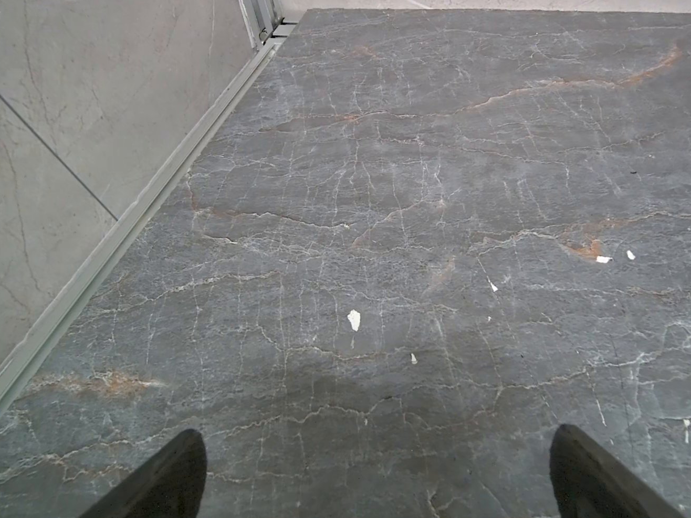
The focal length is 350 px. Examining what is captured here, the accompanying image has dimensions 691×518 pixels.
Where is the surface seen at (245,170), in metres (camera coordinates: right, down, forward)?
(-0.070, -0.059, 0.259)

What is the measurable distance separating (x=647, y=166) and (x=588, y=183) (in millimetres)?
41

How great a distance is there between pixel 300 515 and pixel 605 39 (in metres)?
0.398

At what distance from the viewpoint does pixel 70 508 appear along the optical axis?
153mm

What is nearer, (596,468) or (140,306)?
(596,468)

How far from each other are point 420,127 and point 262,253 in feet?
0.464

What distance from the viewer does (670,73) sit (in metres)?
0.249

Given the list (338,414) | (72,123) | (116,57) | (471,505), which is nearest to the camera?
(471,505)

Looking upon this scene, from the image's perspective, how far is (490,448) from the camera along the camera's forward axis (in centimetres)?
13.4

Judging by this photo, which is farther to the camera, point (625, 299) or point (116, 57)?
point (116, 57)

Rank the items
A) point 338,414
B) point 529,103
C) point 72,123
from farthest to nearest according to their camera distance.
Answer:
point 72,123, point 529,103, point 338,414

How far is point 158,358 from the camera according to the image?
0.184 meters

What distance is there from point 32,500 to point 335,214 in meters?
0.181

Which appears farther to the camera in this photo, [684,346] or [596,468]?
[684,346]

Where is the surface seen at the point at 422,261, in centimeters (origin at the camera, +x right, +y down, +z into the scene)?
(4.3, 0.1, 18.8)

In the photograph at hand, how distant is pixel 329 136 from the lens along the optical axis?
0.266 metres

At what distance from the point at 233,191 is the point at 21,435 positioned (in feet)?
0.510

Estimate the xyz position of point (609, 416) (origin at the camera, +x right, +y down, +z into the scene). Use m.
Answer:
(0.107, 0.060, 0.132)

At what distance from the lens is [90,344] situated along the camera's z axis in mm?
196

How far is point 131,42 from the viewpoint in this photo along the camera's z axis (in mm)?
312

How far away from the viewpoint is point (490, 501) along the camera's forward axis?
125 millimetres

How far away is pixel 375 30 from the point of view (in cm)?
35.8
